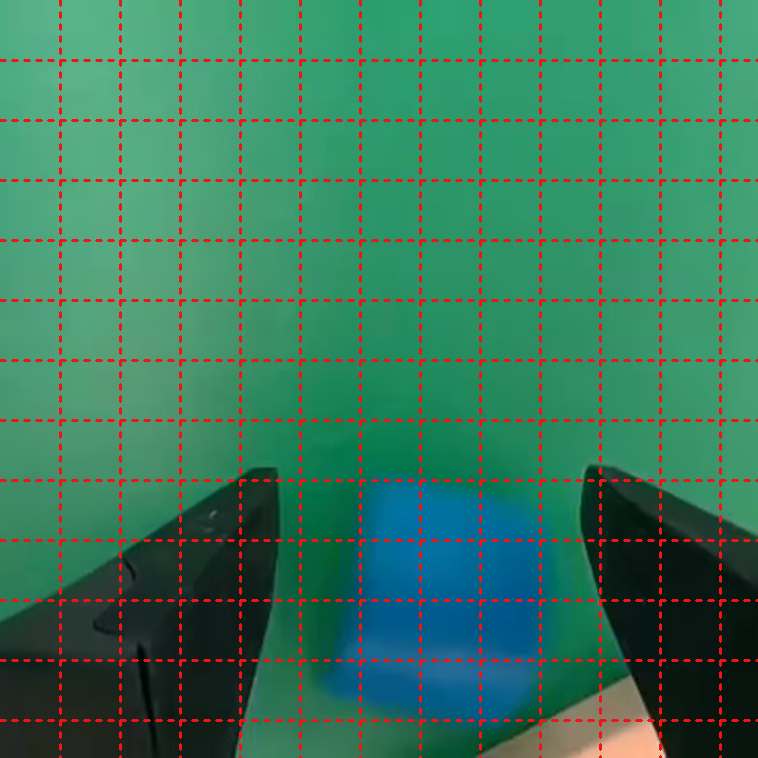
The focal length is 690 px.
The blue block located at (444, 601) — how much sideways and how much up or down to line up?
Right: 3 millimeters, down: 21 millimeters.
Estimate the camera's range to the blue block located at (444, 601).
119 millimeters.
